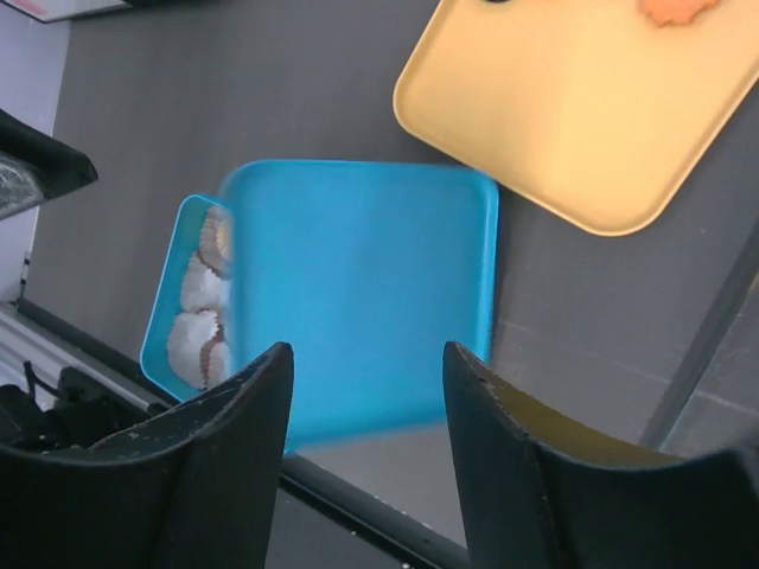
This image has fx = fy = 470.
Along the tool axis, the tray at pixel (586, 106) sits beyond the tool tip by 22.7 cm.
In the left-right direction, the tray at pixel (586, 106) is displaced from the claw by 15.1 cm right.
